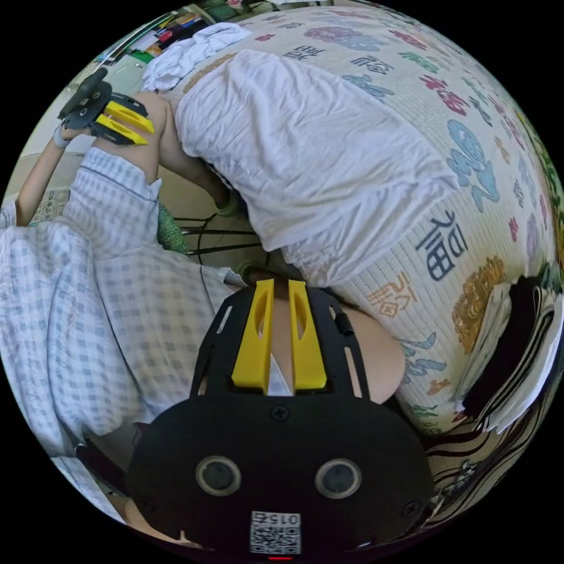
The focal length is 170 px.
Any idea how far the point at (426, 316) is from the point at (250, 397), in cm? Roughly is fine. 27 centimetres
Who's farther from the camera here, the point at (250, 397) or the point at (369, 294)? the point at (369, 294)
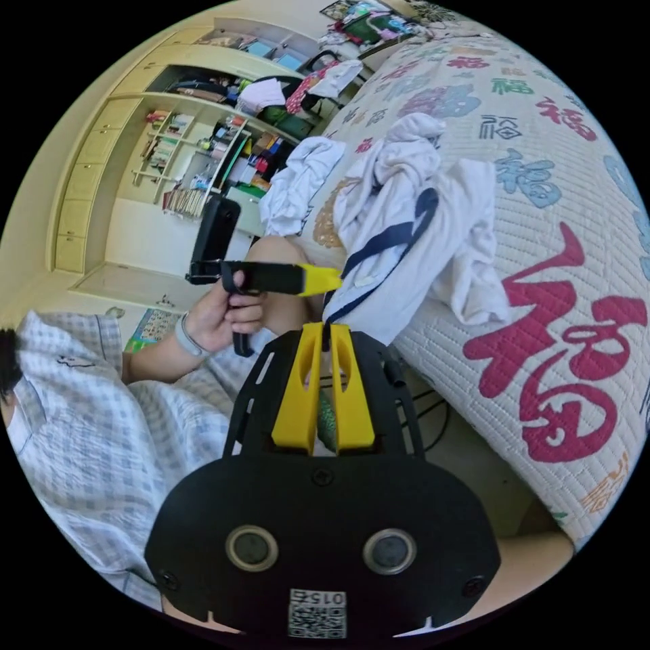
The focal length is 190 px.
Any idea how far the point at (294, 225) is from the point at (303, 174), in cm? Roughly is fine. 14 centimetres
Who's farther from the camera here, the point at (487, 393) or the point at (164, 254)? the point at (164, 254)
